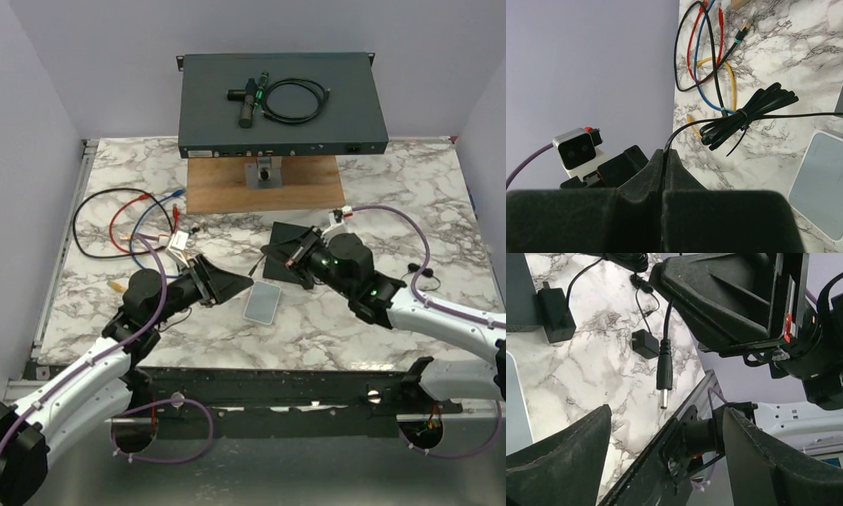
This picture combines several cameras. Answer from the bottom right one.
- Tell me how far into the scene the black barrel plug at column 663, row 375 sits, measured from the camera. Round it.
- About 15 centimeters from the camera.
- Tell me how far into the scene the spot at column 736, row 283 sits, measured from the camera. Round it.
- About 19 centimeters from the camera.
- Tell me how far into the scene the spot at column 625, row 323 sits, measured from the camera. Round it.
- About 51 centimeters from the camera.
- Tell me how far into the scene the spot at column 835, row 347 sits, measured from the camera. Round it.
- About 27 centimeters from the camera.
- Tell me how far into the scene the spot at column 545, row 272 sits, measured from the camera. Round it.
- About 37 centimeters from the camera.
